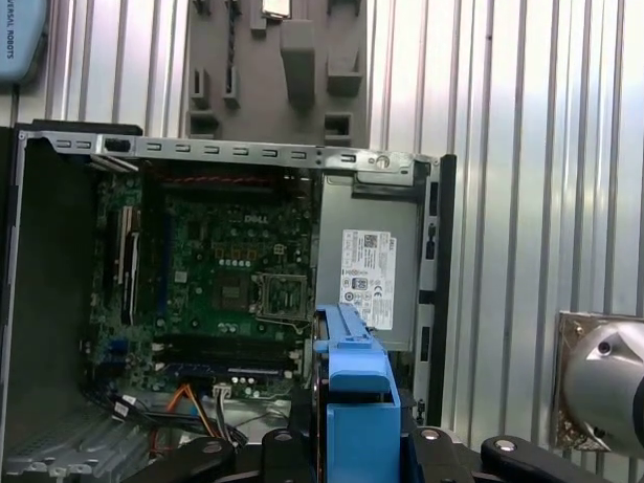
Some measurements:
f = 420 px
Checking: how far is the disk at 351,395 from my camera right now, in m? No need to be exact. 0.12 m.
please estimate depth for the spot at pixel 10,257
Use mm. 314 mm.
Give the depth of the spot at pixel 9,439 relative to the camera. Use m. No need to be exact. 0.32 m.
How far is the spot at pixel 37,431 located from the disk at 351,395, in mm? 380 mm.
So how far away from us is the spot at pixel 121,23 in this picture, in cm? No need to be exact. 50 cm.
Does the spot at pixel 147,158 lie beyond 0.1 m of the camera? Yes.
